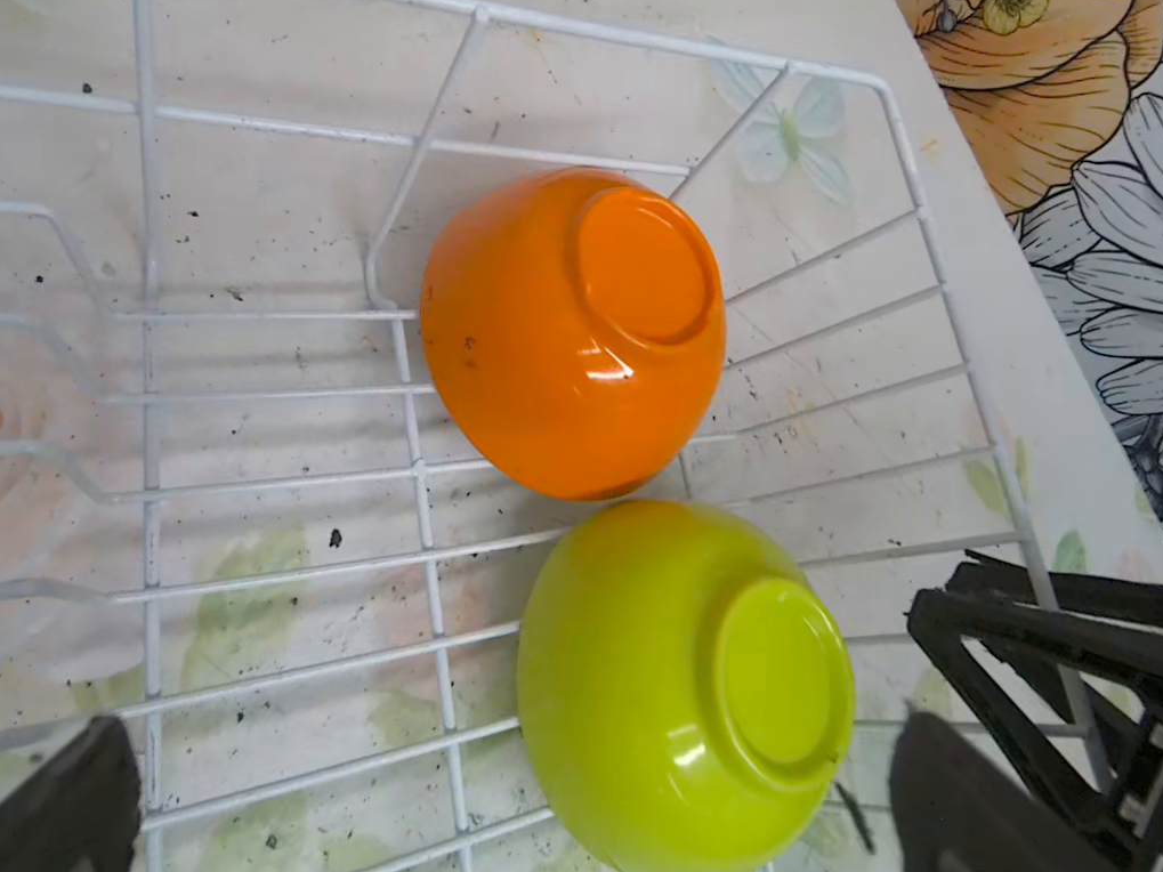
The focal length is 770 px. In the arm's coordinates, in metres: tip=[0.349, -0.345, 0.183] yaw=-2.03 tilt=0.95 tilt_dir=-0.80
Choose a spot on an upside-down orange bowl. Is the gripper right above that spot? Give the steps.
Upside-down orange bowl: pixel (571, 334)
Spot straight below the gripper: (272, 723)
Error right in the image ≈ 0.064 m
Error up in the image ≈ 0.102 m
Image right, in the arm's axes = (cos(yaw), sin(yaw)) = (cos(-2.03), sin(-2.03)) = (-0.443, -0.896)
Image up, in the arm's axes = (-sin(yaw), cos(yaw)) = (0.896, -0.443)
Move = error right × image right + error up × image up = 0.064 × (-0.443, -0.896) + 0.102 × (0.896, -0.443) = (0.063, -0.103) m
Target = tip + move = (0.349, -0.345) + (0.063, -0.103) = (0.412, -0.448) m
Distance to move = √(0.063² + (-0.103)²) = 0.121 m
Lined up (within 0.02 m)? 0.121 ≥ 0.02, so no
